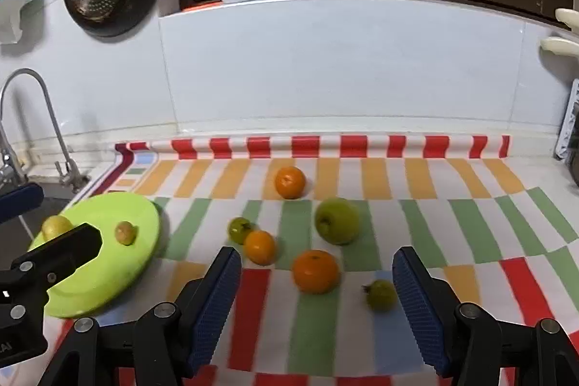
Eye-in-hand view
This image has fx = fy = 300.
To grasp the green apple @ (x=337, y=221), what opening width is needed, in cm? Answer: It's about 4.6 centimeters across.
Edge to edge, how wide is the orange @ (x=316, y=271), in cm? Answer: Best guess: 4.1 centimeters.
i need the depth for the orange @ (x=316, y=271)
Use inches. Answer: Roughly 9.7 inches.
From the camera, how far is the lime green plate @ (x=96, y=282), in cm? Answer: The lime green plate @ (x=96, y=282) sits about 24.6 centimeters away.
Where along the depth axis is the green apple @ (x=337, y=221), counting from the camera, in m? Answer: Estimated at 0.290 meters.
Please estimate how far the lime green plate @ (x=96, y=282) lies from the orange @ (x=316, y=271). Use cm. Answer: Roughly 24.6 centimeters in a straight line.
